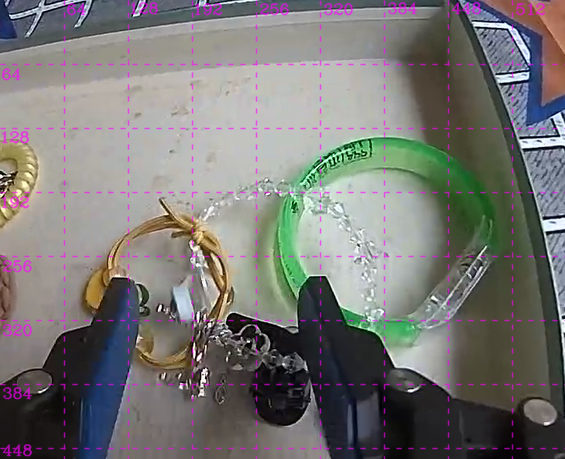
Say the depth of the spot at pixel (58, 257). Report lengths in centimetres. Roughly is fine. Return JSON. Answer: {"result_cm": 17}
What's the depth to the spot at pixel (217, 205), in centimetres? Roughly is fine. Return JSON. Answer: {"result_cm": 18}
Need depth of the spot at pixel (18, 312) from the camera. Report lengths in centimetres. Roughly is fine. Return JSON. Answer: {"result_cm": 16}
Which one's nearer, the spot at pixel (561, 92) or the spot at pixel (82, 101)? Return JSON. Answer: {"result": "spot at pixel (561, 92)"}
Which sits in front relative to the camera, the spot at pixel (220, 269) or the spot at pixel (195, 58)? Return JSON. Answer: {"result": "spot at pixel (220, 269)"}
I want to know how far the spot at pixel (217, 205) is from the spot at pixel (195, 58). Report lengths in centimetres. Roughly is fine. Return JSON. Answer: {"result_cm": 8}
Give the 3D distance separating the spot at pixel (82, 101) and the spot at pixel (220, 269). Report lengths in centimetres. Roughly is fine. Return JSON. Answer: {"result_cm": 13}
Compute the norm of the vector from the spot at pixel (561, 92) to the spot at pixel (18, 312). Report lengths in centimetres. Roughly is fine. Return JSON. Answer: {"result_cm": 25}
